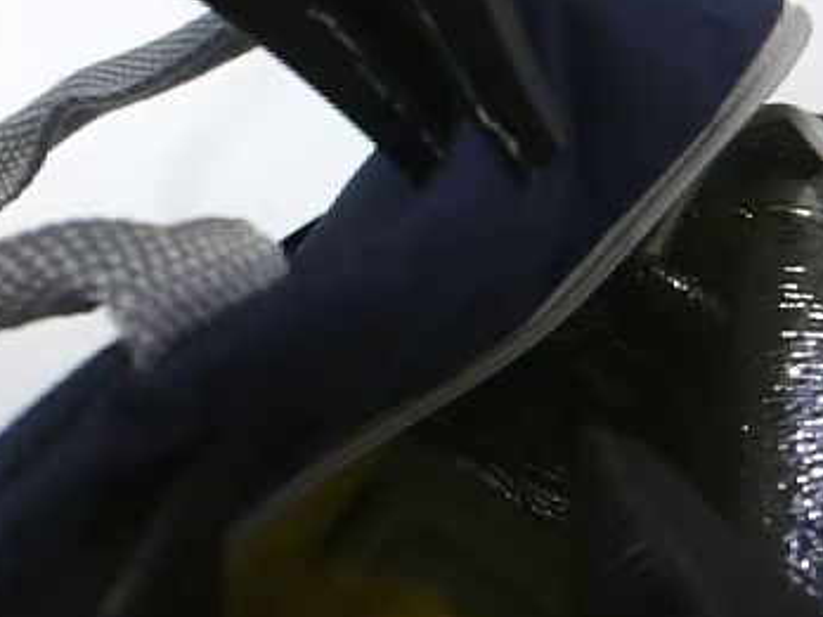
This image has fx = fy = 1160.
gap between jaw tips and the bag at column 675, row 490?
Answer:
approximately 1.2 inches
